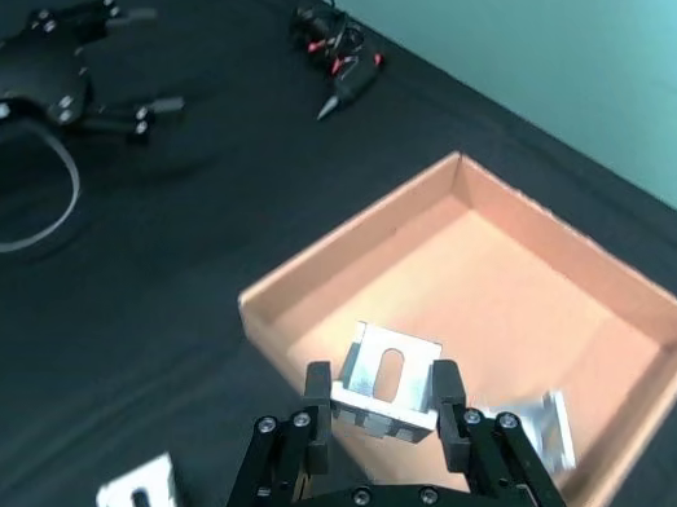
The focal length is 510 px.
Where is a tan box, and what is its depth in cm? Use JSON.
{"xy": [457, 261], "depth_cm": 37.0}
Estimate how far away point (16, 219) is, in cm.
37.4
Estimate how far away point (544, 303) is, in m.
0.350
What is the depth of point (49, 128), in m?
0.306
